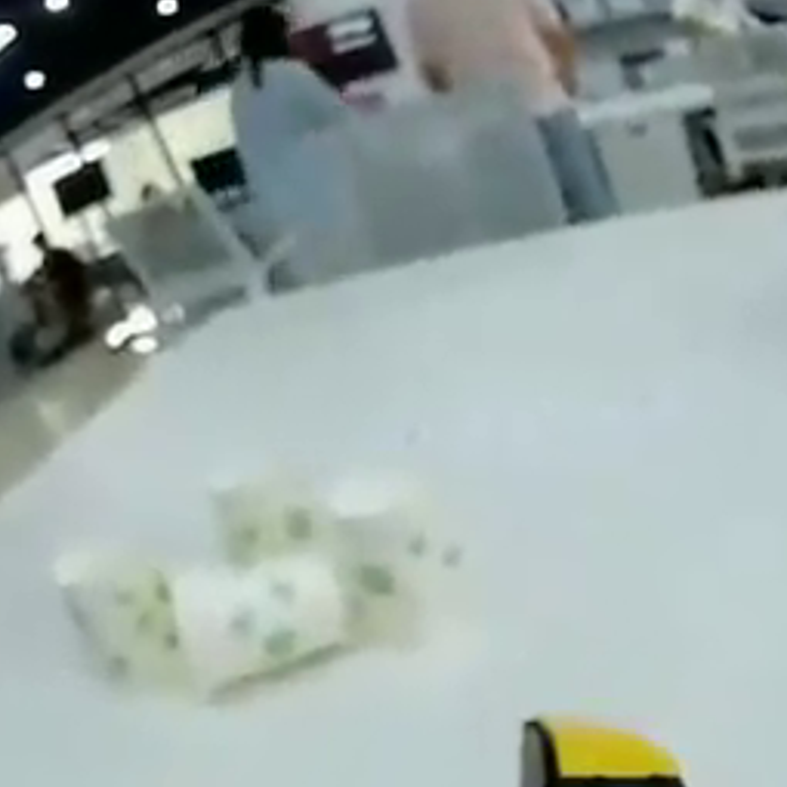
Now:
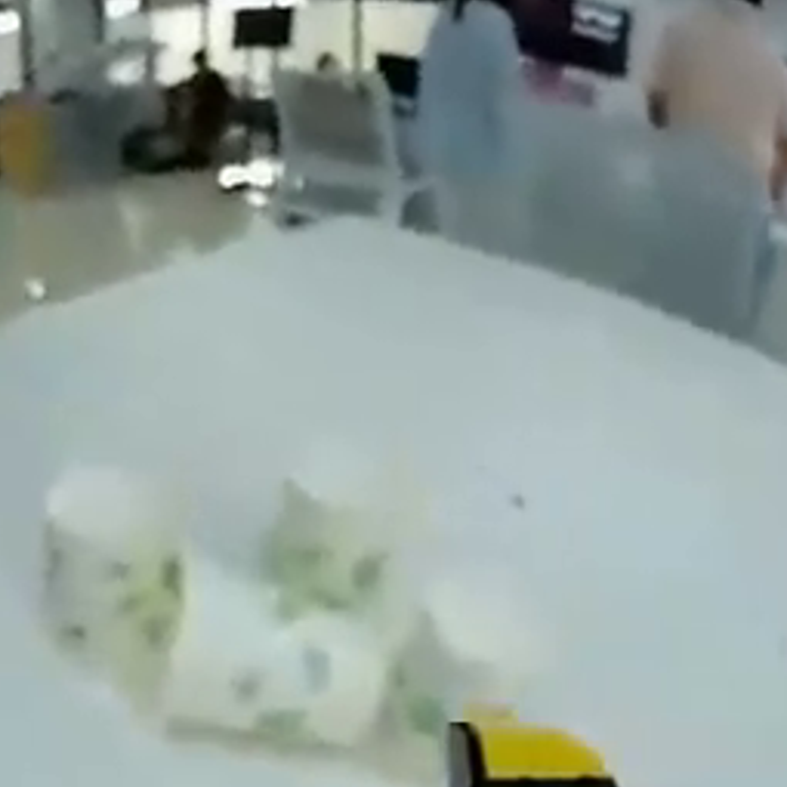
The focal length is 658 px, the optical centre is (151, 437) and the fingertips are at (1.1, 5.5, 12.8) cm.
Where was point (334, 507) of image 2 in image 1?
[251, 489]
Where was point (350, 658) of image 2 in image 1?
[307, 576]
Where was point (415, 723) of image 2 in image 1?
[368, 588]
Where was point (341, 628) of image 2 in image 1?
[292, 561]
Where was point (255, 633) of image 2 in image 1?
[228, 587]
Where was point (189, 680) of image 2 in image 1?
[201, 646]
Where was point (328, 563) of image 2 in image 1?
[266, 529]
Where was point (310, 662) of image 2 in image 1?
[278, 591]
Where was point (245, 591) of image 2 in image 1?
[214, 569]
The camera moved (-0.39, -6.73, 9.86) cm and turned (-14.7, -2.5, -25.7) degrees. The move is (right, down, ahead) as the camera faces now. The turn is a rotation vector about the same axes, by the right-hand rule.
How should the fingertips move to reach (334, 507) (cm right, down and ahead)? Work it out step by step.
Same point in image 1: (251, 489)
Lens distortion: small
Without the rotation = (251, 489) rotated by (14.7, 2.5, 25.7) degrees = (285, 370)
Disparity in y = 370 - 507 = -137 px
Pixels from centre = 370 - 437 = -67 px
Depth = (focal length * move down - pixels from centre * move ahead) / disparity = (658 * (-6.73) - (-67) * 9.86) / (-137) = (-4428.34 - (-660.62)) / (-137) = -3767.72 / (-137) = 27.5 cm
Right of the camera: about 7.9 cm
Down from the camera: about 3.0 cm
Offset = (right, down, depth) - fingertips = (7.9, 3.0, 27.5) - (1.1, 5.5, 12.8) = (6.8, -2.5, 14.7) cm
Would closing now pinch that exact spot? no
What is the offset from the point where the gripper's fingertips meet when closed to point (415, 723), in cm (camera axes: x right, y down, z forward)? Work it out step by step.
Same point in image 1: (368, 588)
Lens distortion: too large to triangulate
Depth: about 22.3 cm
Right of the camera: about 10.2 cm
Down from the camera: about 11.1 cm
Offset = (right, down, depth) - fingertips = (10.2, 11.1, 22.3) - (1.1, 5.5, 12.8) = (9.1, 5.6, 9.5) cm
Would closing now pinch that exact spot? no
